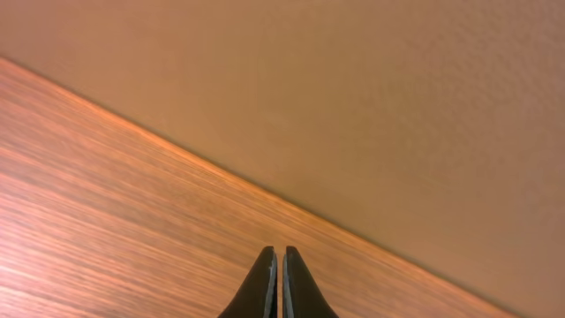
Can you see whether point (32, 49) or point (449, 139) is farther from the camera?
Point (32, 49) is further away.

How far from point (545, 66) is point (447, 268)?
approx 282 mm

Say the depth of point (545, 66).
Approximately 177 mm.

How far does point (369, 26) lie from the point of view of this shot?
I'd say 188 mm.

